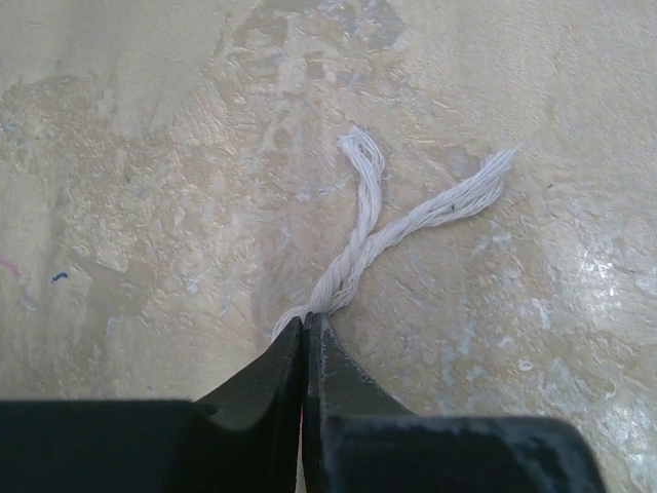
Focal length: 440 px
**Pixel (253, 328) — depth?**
It's 15.9 cm away.

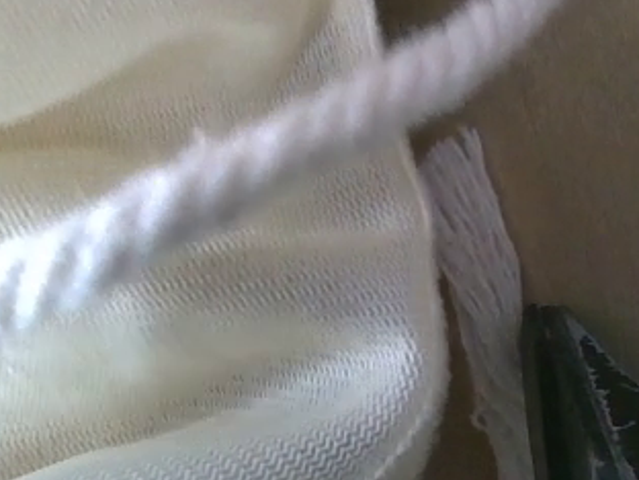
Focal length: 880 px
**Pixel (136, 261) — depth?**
It's 8.1 cm away.

